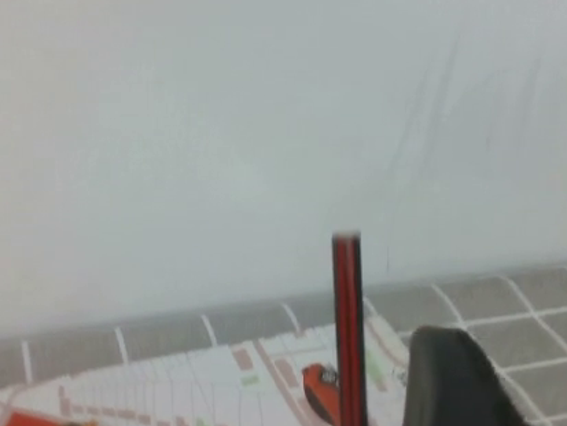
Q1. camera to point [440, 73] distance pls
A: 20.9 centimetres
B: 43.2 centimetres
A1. B: 43.2 centimetres

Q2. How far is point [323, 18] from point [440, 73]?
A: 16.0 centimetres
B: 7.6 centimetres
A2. B: 7.6 centimetres

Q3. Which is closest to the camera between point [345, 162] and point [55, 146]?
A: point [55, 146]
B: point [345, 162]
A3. A: point [55, 146]

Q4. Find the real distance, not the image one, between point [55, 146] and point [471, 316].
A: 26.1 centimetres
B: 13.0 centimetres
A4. A: 26.1 centimetres

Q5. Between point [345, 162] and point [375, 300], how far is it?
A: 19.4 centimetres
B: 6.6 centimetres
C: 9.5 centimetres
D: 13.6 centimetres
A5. C: 9.5 centimetres

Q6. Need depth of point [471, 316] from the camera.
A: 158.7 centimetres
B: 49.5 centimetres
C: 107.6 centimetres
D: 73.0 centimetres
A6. B: 49.5 centimetres

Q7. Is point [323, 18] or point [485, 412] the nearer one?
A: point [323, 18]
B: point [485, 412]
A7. B: point [485, 412]

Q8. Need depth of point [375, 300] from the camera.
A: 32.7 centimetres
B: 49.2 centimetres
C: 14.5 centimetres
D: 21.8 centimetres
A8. B: 49.2 centimetres

